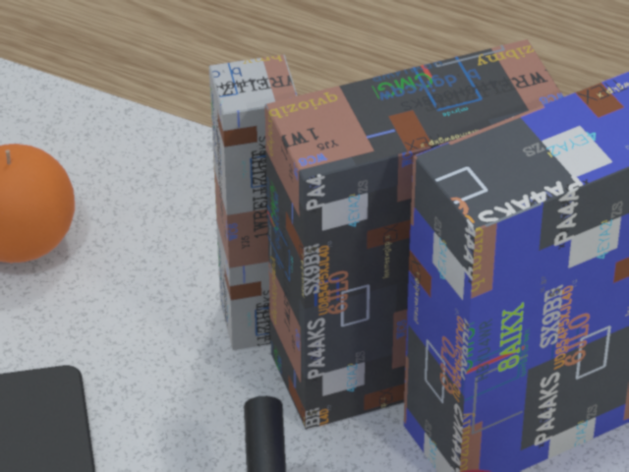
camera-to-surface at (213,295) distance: 4.9ft
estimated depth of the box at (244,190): 4.5ft
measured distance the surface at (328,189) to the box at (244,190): 0.3ft
